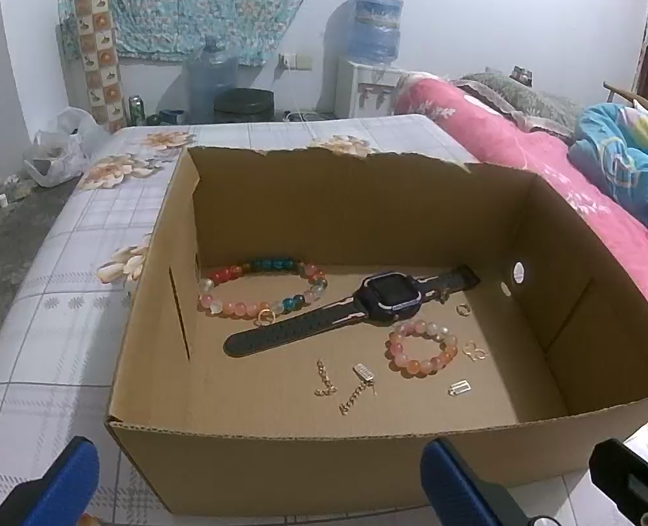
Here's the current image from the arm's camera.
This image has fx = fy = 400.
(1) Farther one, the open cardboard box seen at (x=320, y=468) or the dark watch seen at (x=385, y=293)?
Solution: dark watch
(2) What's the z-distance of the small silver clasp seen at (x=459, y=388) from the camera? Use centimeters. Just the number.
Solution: 26.3
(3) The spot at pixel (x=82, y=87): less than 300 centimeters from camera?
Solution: yes
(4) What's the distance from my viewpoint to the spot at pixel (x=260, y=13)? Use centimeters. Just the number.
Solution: 168.9
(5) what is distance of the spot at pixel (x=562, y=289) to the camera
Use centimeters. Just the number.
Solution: 28.2
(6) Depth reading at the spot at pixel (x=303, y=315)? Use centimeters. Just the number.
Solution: 29.4
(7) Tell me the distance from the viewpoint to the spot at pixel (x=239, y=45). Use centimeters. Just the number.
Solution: 178.1
